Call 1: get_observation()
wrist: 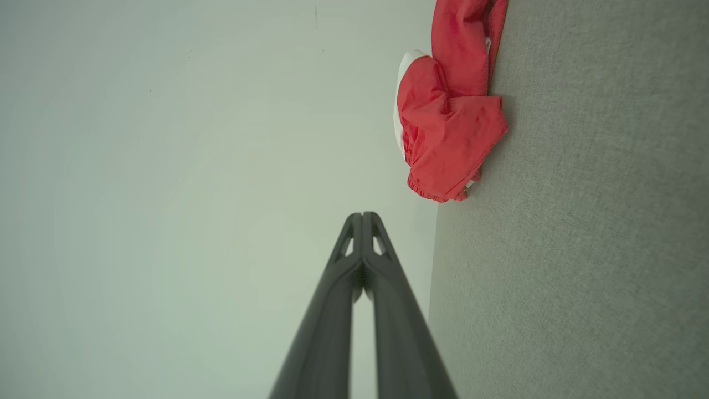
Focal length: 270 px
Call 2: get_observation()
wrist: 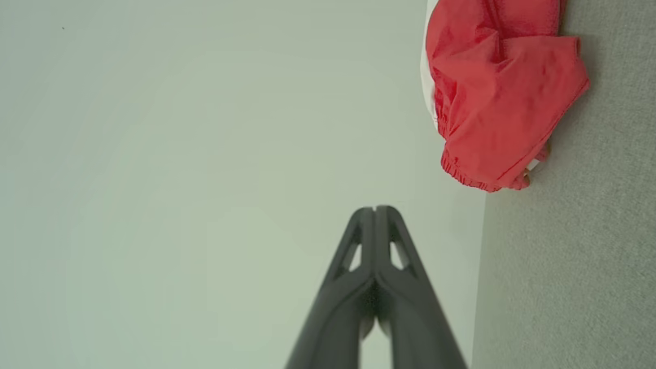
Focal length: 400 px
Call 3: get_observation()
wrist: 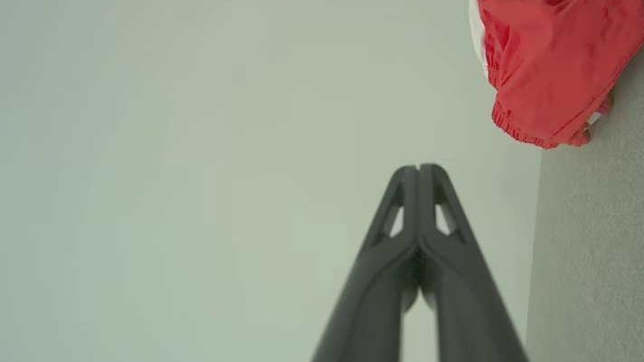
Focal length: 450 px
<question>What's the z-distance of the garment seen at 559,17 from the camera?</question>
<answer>20.7 cm.</answer>
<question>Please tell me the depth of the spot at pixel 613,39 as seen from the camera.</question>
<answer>19.7 cm.</answer>
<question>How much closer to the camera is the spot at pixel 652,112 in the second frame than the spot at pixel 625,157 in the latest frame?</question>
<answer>5.8 cm.</answer>
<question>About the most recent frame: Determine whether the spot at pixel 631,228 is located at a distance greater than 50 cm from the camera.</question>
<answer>No.</answer>
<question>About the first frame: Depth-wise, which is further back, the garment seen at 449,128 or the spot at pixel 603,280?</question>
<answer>The garment seen at 449,128.</answer>
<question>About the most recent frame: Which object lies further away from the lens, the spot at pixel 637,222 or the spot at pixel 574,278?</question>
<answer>The spot at pixel 574,278.</answer>
